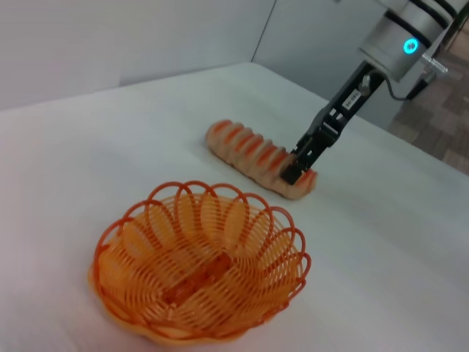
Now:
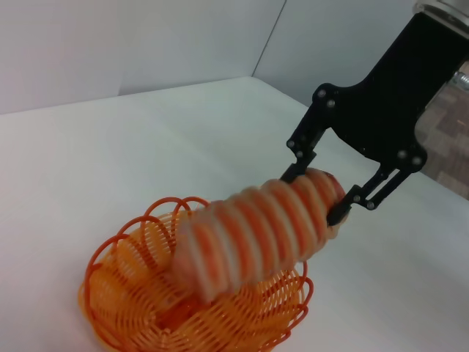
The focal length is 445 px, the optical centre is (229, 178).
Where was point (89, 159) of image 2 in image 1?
[93, 148]
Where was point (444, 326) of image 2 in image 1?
[442, 297]
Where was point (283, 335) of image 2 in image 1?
[282, 306]
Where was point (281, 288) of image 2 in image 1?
[281, 264]
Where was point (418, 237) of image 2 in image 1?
[417, 213]
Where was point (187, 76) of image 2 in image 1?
[187, 64]
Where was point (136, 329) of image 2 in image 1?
[144, 304]
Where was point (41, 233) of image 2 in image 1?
[51, 219]
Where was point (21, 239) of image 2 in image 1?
[33, 225]
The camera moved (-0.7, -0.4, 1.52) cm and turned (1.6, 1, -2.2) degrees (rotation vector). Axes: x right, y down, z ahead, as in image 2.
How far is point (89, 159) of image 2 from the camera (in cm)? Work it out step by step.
Same point in image 1: (93, 148)
Lens distortion: small
Corrected for the turn = (93, 148) rotated by (-1.6, -1, 2.2) degrees = (86, 155)
Parallax in y = 155 - 159 = -4 px, too small to triangulate
Depth: about 44.1 cm
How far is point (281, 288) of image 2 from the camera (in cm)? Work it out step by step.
Same point in image 1: (281, 264)
Lens distortion: small
Corrected for the turn = (281, 264) rotated by (-1.6, -1, 2.2) degrees = (270, 279)
Parallax in x = 270 - 281 = -11 px
Pixels from centre = 270 - 229 = 41 px
Depth = (focal length * move right - pixels from centre * move ahead) / parallax = (445 * (-0.7) - 41 * 1.52) / (-11) = (-311.5 - 62.32) / (-11) = -373.82 / (-11) = 34.0 cm
